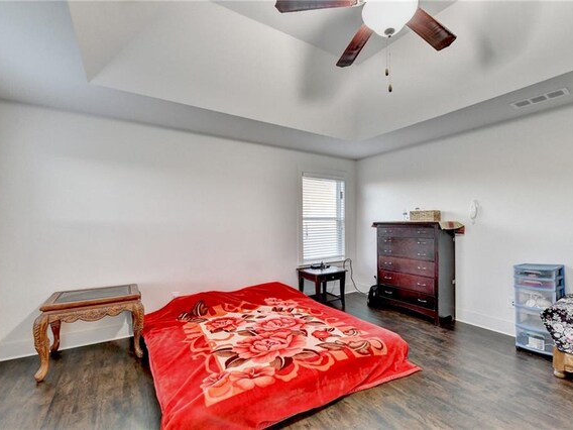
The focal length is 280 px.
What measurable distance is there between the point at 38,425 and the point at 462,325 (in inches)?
162

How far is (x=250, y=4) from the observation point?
7.95 feet

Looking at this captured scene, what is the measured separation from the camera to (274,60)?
292 cm

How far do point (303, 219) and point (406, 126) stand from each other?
206 cm

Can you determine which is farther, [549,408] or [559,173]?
[559,173]

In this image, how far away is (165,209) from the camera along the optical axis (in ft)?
11.7

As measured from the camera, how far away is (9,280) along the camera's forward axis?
2854 millimetres

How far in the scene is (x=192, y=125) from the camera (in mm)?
3483

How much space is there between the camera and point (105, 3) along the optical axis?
1.97 m

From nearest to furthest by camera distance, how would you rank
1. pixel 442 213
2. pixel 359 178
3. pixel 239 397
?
pixel 239 397 < pixel 442 213 < pixel 359 178

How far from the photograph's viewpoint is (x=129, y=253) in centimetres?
334

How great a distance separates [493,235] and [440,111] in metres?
1.66

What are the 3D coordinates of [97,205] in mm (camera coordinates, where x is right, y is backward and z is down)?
(-2089, -3202, -107)

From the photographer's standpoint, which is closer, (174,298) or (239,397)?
(239,397)

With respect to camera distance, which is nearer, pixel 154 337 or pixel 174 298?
pixel 154 337

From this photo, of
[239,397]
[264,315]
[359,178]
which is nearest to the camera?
[239,397]

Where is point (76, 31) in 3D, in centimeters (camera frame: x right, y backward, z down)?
(-139, -191, -121)

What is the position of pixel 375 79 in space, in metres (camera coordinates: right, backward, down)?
(1.07, -3.31, -1.61)

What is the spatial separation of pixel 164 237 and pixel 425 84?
3.51m

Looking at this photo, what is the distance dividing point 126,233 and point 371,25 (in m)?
3.19

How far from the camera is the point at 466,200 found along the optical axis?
3.64 meters

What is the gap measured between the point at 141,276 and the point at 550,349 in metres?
4.31

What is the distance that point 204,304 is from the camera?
11.1 ft
